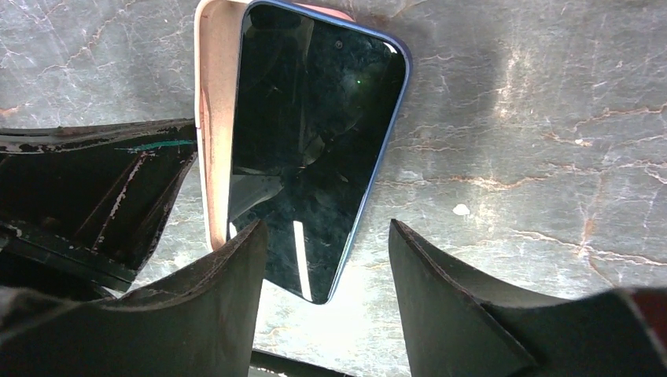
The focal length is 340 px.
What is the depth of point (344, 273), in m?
0.20
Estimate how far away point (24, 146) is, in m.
0.11
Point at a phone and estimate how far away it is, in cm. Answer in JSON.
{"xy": [325, 68], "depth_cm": 13.5}
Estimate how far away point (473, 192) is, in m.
0.16
